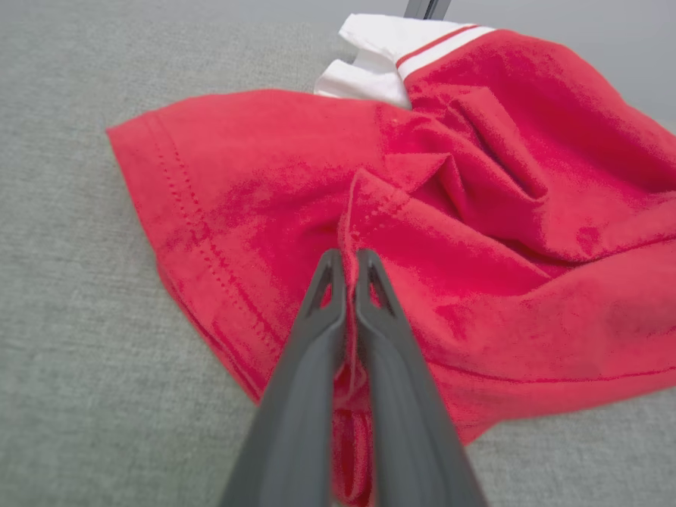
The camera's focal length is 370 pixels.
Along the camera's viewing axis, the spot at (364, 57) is 0.225 meters out.
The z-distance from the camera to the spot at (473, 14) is 0.550 meters.
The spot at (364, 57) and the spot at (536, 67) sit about 0.101 meters from each other.
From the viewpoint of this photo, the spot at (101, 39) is 0.210 meters away.
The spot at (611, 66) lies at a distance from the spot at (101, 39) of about 0.754 meters.
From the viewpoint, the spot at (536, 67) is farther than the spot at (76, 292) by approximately 0.074 meters.
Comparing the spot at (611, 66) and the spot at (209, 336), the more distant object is the spot at (611, 66).
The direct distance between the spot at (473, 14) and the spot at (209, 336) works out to 0.644 meters.
